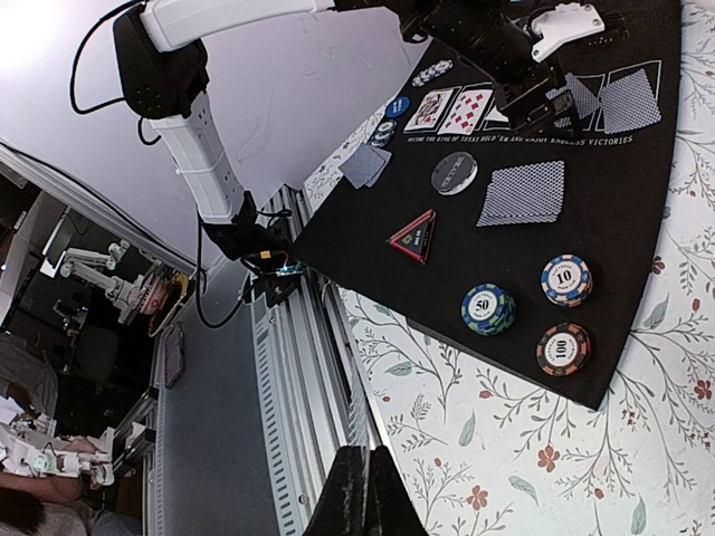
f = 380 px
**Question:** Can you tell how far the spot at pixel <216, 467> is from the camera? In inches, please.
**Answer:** 19.0 inches

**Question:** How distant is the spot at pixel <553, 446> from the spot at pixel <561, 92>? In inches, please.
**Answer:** 11.7 inches

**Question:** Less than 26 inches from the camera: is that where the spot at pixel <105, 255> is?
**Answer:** no

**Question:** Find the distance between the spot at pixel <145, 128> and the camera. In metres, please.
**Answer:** 0.627 metres

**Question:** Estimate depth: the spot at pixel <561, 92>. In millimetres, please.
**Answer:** 287 millimetres

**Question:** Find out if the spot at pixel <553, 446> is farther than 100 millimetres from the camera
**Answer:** yes

